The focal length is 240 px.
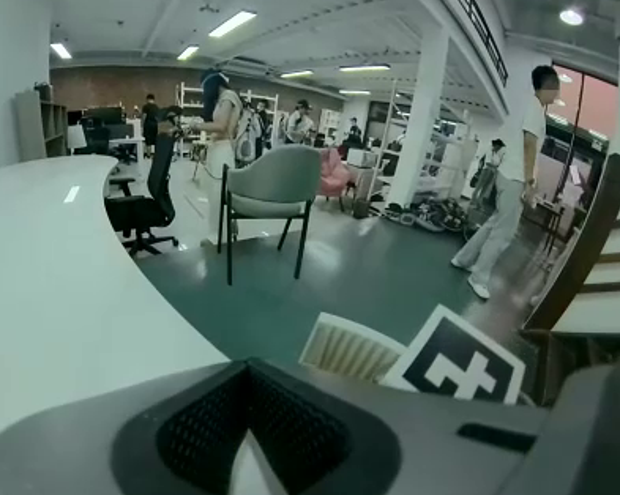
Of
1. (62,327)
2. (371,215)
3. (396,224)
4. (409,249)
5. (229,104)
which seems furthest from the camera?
(371,215)

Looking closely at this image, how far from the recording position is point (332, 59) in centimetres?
460.0

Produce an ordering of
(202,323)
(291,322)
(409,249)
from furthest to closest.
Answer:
(409,249) > (291,322) > (202,323)

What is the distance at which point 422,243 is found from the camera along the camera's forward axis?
258.0 cm

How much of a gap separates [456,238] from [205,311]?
3149mm

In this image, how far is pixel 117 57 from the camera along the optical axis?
3191 millimetres

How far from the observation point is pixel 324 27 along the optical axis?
3.121m

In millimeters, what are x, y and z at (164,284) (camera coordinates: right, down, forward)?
(-778, 211, 1128)

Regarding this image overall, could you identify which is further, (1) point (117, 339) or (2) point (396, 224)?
(2) point (396, 224)

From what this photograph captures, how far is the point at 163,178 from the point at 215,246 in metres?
0.622

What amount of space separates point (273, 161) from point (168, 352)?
946 mm

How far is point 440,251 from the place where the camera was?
2510 millimetres

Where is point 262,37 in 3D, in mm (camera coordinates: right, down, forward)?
(-644, -3955, 3550)

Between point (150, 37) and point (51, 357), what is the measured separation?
5.410m

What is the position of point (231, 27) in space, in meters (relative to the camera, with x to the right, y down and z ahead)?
(-0.897, -3.106, 2.491)

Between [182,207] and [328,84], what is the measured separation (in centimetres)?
462.5

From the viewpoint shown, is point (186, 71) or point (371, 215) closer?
point (371, 215)

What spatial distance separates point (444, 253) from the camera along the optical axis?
2490 mm

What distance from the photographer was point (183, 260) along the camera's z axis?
136.3cm

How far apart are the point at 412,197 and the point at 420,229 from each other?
1.500 ft

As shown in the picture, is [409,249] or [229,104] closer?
[229,104]

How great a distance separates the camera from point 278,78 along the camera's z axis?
4875 mm

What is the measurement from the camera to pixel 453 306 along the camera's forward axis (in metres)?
1.669
